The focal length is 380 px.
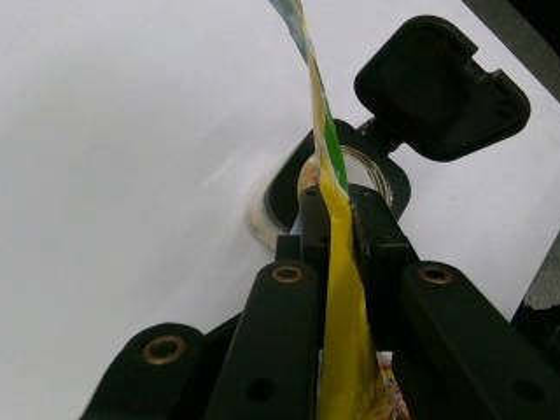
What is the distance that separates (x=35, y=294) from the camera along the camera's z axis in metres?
0.241

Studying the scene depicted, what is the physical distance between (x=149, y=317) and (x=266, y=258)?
0.292 feet

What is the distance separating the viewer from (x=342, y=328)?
0.077 metres

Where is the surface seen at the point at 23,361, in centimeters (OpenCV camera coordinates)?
(-15.5, 9.2, 23.4)

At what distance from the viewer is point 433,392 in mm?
64

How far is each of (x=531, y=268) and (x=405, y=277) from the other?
34.7cm

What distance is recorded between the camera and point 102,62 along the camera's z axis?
0.273 metres

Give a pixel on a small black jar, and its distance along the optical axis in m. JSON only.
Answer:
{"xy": [378, 175], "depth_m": 0.227}

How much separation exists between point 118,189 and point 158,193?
0.026 meters

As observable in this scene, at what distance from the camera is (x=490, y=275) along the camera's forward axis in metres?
0.332

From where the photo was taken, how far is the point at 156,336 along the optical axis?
63mm

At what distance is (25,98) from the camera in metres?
0.257

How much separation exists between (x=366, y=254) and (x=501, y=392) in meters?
0.038

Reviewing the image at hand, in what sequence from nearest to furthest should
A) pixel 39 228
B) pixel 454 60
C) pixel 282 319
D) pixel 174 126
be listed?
pixel 282 319, pixel 454 60, pixel 39 228, pixel 174 126

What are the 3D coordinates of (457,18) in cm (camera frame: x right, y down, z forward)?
(17.6, -19.0, 36.5)

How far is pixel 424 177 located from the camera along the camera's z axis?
0.328m

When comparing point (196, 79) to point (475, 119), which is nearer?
point (475, 119)

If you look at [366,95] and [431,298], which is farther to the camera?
[366,95]
